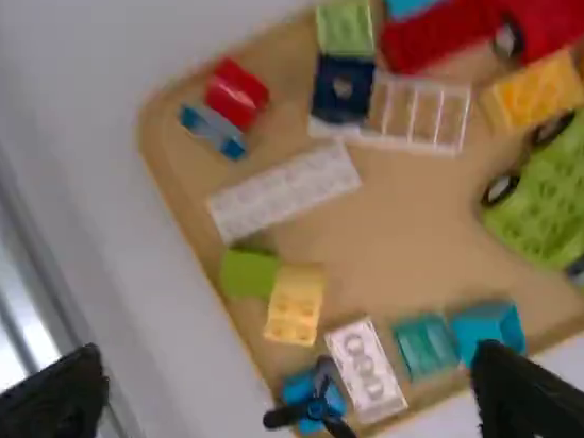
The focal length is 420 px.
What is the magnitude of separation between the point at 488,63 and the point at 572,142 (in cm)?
7.4

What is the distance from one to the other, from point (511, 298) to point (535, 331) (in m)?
0.028

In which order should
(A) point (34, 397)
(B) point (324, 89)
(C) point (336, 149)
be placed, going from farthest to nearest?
(C) point (336, 149), (B) point (324, 89), (A) point (34, 397)

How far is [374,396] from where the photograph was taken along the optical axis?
280 mm

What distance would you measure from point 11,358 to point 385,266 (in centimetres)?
27.1

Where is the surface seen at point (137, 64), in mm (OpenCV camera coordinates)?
(-109, -109, 289)

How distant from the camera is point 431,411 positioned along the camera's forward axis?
29.2cm

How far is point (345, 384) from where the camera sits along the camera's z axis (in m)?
0.283

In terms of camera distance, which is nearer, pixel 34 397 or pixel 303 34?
pixel 34 397

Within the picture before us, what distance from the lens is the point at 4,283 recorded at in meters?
0.290

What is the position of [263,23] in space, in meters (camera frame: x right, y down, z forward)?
(-0.020, -0.136, 0.286)

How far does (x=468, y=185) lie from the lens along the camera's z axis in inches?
11.09

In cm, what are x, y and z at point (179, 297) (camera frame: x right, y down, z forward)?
(-8.0, 5.6, 29.5)

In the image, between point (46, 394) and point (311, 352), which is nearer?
point (46, 394)

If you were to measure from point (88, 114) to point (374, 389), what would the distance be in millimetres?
276

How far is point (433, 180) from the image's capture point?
0.282m

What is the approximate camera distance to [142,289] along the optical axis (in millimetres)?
296

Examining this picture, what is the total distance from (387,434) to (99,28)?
35.2cm

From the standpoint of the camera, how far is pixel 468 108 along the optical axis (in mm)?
276

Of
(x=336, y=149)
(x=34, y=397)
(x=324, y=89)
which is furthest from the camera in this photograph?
(x=336, y=149)

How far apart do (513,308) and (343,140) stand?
0.516 ft

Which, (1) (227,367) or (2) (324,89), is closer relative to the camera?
(2) (324,89)

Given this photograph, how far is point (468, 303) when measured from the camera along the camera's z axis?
0.285m
